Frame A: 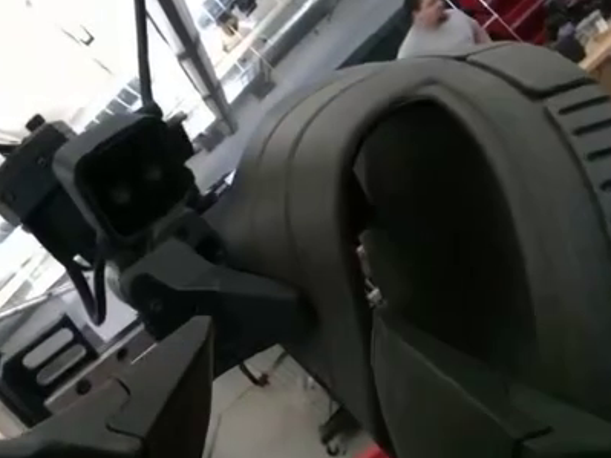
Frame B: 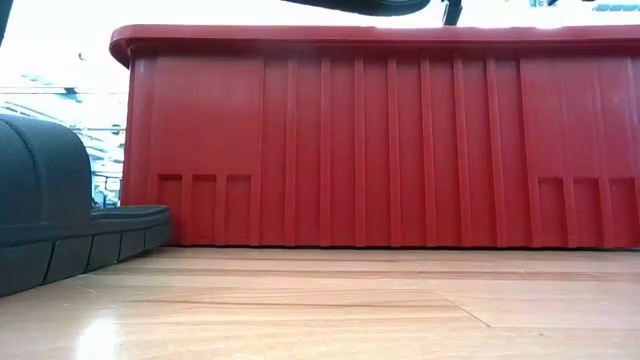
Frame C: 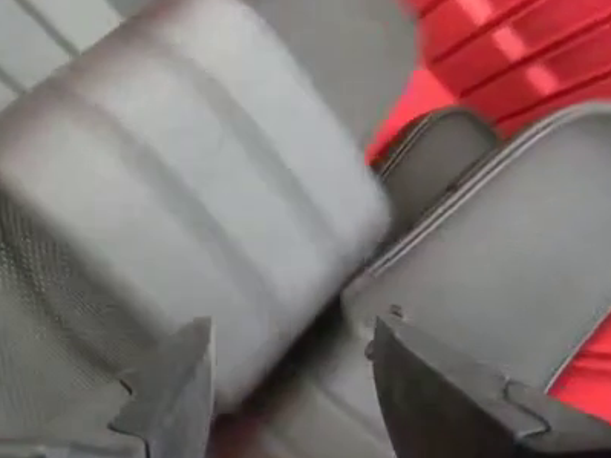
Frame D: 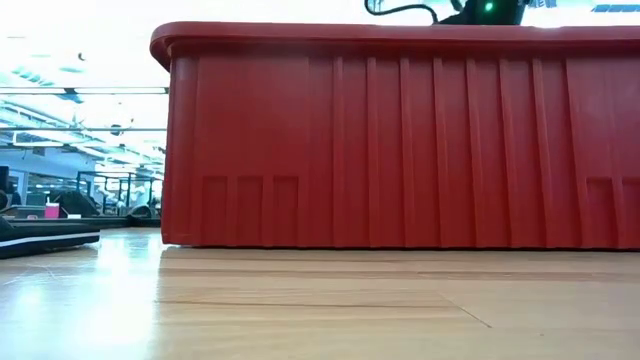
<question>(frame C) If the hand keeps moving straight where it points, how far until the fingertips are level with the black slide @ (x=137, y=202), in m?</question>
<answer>0.041</answer>
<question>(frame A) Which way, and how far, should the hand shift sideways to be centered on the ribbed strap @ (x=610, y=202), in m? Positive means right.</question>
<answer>0.063</answer>
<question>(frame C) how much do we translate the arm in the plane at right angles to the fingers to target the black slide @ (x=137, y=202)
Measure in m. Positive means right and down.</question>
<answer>[-0.041, -0.019]</answer>
